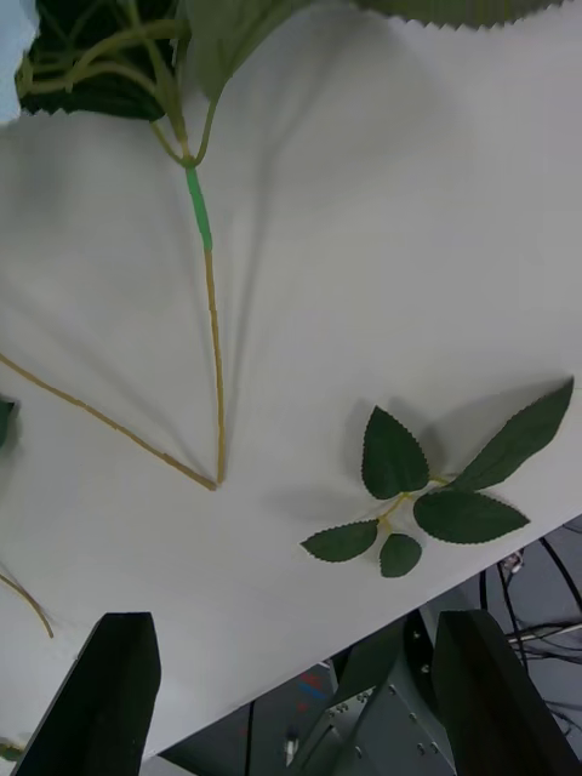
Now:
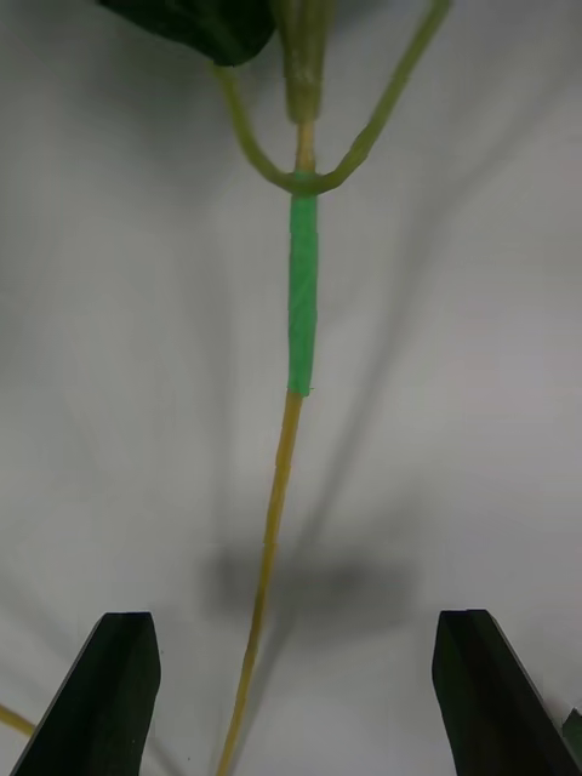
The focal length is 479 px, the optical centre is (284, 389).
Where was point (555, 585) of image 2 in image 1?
[365, 343]
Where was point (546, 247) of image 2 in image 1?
[322, 169]
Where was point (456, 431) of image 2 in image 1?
[299, 264]
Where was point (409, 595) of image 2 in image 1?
[294, 354]
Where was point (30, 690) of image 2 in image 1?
[121, 423]
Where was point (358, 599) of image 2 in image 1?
[270, 358]
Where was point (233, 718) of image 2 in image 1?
[221, 431]
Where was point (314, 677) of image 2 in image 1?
[257, 404]
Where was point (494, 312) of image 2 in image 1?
[305, 202]
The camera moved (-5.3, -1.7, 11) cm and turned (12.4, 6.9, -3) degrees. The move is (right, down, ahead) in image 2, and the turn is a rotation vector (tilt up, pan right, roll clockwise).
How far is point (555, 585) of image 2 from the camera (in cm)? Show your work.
In image 1: (365, 343)
Lens distortion: small
With the camera's turn undone = (365, 343) rotated by (-12.4, -6.9, 3) degrees = (306, 450)
Shift in x = 306 - 555 = -249 px
Pixels from centre = 306 - 284 = 22 px
Depth = (focal length * move right - pixels from centre * move ahead) / shift = (479 * (-5.3) - 22 * 11) / (-249) = (-2538.7 - 242) / (-249) = -2780.7 / (-249) = 11.2 cm
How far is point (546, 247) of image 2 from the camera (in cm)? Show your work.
In image 1: (322, 169)
Lens distortion: small
With the camera's turn undone = (322, 169) rotated by (-12.4, -6.9, 3) degrees = (271, 286)
Shift in x = 271 - 546 = -275 px
Pixels from centre = 271 - 284 = -13 px
Depth = (focal length * move right - pixels from centre * move ahead) / shift = (479 * (-5.3) - (-13) * 11) / (-275) = (-2538.7 - (-143)) / (-275) = -2395.7 / (-275) = 8.7 cm
